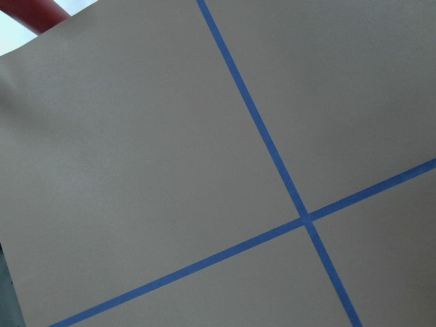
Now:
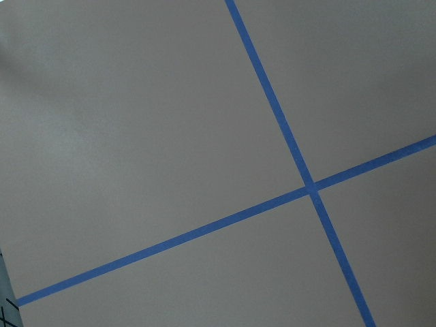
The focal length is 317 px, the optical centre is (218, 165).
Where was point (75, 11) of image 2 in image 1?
[79, 59]
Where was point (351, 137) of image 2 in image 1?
[341, 169]
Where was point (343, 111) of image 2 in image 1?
[332, 144]
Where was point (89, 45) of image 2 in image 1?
[93, 90]
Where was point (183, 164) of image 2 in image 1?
[184, 199]
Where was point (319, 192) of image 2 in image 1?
[313, 223]
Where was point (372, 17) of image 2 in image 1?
[356, 55]
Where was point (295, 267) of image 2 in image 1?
[294, 296]
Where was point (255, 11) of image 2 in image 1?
[246, 53]
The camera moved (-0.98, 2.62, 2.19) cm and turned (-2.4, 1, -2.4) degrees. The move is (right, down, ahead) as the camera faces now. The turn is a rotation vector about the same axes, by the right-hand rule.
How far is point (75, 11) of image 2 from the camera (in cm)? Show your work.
In image 1: (79, 59)
Lens distortion: small
Without the rotation = (79, 59) rotated by (2.4, -1, 2.4) degrees = (75, 37)
Parallax in y = 37 - 11 = 26 px
Pixels from centre = 37 - 165 = -128 px
Depth = (focal length × move down - pixels from centre × move ahead) / parallax = (317 × 2.62 - (-128) × 2.19) / 26 = (830.54 - (-280.32)) / 26 = 1110.86 / 26 = 42.7 cm
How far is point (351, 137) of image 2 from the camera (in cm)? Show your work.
In image 1: (341, 169)
Lens distortion: small
Without the rotation = (341, 169) rotated by (2.4, -1, 2.4) degrees = (335, 161)
Parallax in y = 161 - 137 = 24 px
Pixels from centre = 161 - 165 = -4 px
Depth = (focal length × move down - pixels from centre × move ahead) / parallax = (317 × 2.62 - (-4) × 2.19) / 24 = (830.54 - (-8.76)) / 24 = 839.3 / 24 = 35.0 cm
